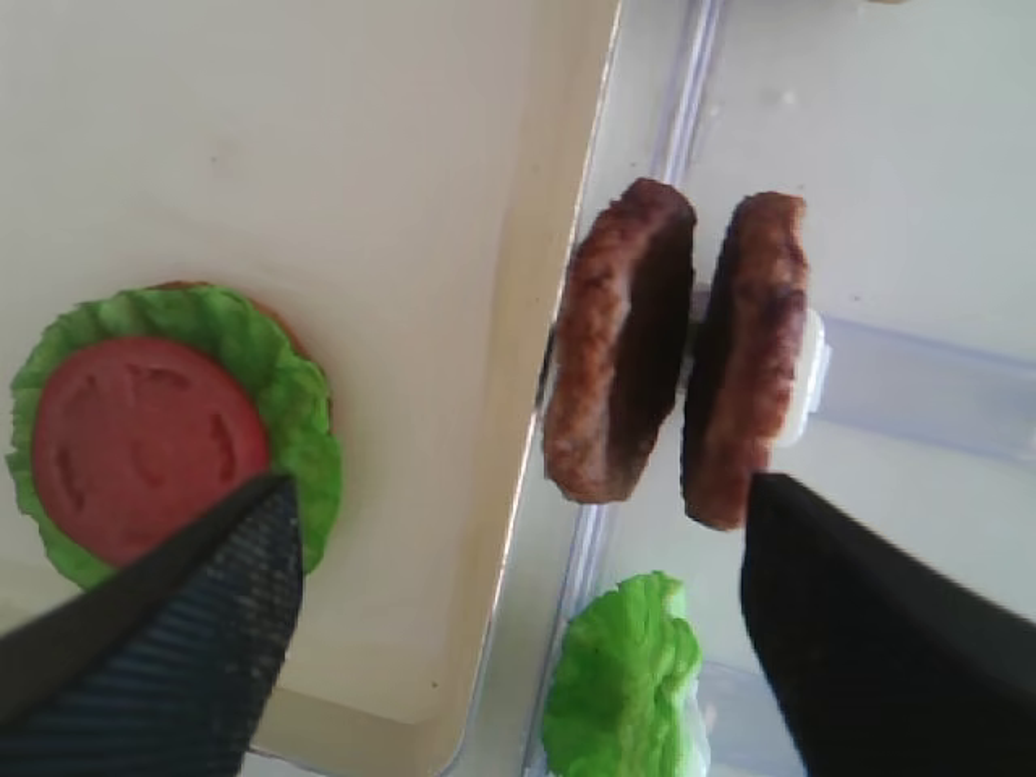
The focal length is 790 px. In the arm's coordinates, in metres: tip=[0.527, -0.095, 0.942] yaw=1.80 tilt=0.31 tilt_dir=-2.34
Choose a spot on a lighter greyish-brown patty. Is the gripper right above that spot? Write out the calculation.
Lighter greyish-brown patty: at (604, 373)
Spot straight below the gripper: (565, 434)
Gap right in the image ≈ 0.009 m
Gap up in the image ≈ 0.015 m
Image right, in the arm's axes = (cos(yaw), sin(yaw)) = (cos(1.80), sin(1.80)) = (-0.227, 0.974)
Image up, in the arm's axes = (-sin(yaw), cos(yaw)) = (-0.974, -0.227)
Move = gap right × image right + gap up × image up = 0.009 × (-0.227, 0.974) + 0.015 × (-0.974, -0.227) = (-0.017, 0.005) m
New position = tip + move = (0.527, -0.095) + (-0.017, 0.005) = (0.510, -0.090) m
Length of the move = √((-0.017)² + 0.005²) = 0.018 m
Lined up (within 0.02 m)? 0.018 < 0.02, so yes
